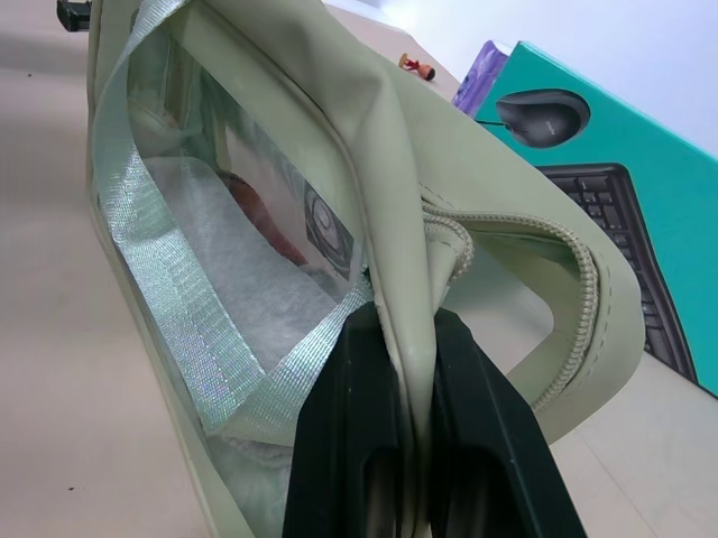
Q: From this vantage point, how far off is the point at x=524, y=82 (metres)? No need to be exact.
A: It's about 0.36 m away.
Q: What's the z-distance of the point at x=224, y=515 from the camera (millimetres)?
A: About 178 mm from the camera.
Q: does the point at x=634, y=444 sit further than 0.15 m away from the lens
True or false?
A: True.
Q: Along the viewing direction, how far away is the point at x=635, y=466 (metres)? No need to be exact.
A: I'd say 0.29 m.
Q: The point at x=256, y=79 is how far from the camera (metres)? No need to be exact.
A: I'd say 0.13 m.
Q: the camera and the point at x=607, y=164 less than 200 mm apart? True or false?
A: False.
